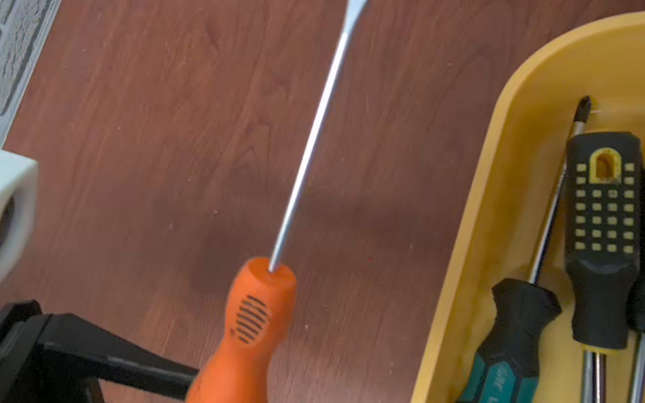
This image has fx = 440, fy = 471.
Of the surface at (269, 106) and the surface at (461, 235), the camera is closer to the surface at (461, 235).
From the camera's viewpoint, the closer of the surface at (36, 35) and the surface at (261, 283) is the surface at (261, 283).
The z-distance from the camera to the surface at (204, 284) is 340mm.
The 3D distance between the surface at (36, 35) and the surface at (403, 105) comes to 564mm.
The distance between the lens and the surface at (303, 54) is 364mm.
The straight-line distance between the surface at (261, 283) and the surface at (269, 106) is 255mm.
